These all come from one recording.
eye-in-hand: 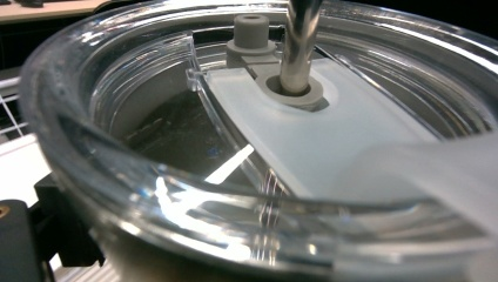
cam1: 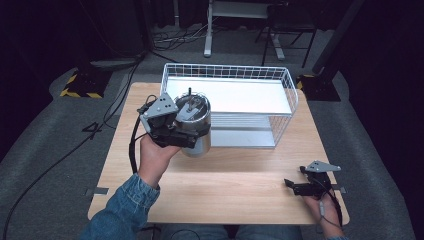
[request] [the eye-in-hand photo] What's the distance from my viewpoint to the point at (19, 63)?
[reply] Around 5.3ft
